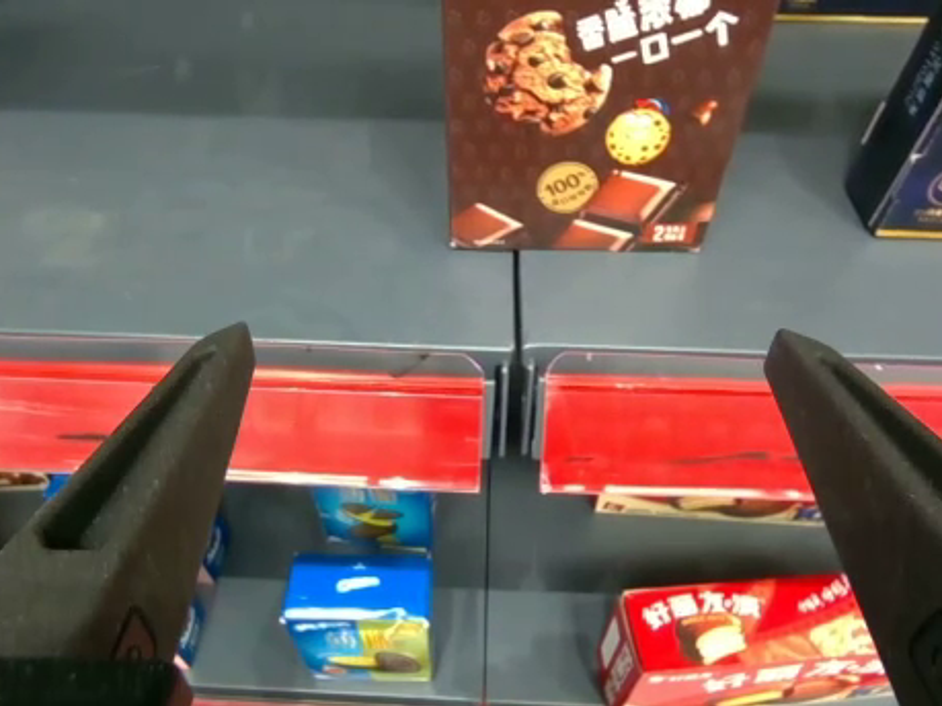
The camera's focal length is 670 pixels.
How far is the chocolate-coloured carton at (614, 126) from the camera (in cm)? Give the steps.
Actual span ~ 9.2 cm
Edges: (448, 126), (739, 126)
Span in the image = 739 - 448 = 291 px
Depth = focal length * actual span / span in the image = 670 * 9.2 / 291 = 21.2 cm
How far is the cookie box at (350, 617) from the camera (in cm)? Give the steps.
Actual span ~ 10.0 cm
Edges: (282, 617), (427, 617)
Span in the image = 427 - 282 = 145 px
Depth = focal length * actual span / span in the image = 670 * 10.0 / 145 = 46.2 cm
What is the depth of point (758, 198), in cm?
26.8
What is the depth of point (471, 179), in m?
0.228
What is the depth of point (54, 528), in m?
0.075
